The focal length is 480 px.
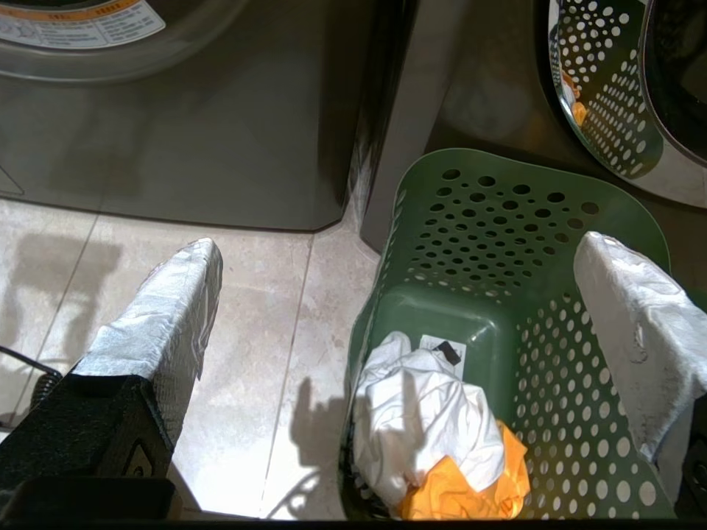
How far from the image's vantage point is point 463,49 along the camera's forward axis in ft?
1.268

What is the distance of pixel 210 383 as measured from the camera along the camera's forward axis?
656 millimetres

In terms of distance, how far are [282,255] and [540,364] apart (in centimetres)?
40.9

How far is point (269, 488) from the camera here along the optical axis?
0.608 metres

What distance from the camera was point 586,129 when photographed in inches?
16.00

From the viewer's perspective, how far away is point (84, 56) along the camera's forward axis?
1.557ft

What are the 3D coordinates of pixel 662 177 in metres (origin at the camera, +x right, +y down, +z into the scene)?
(0.300, -0.085, 0.451)

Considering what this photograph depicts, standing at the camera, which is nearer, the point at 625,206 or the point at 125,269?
the point at 625,206

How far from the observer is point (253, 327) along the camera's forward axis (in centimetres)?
69.5

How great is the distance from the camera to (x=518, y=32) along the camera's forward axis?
1.170 ft

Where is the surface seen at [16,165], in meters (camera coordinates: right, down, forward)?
(-0.448, -0.132, 0.633)

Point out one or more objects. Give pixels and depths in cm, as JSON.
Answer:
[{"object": "basket", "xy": [477, 308], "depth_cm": 72.2}]

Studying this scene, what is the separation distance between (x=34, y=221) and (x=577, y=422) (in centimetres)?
80.1

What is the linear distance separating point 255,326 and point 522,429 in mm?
401

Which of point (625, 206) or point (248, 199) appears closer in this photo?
point (625, 206)

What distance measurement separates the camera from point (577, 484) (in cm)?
48.0

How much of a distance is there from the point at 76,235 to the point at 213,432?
36.7 centimetres

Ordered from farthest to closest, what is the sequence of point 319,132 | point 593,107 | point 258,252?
point 258,252
point 319,132
point 593,107
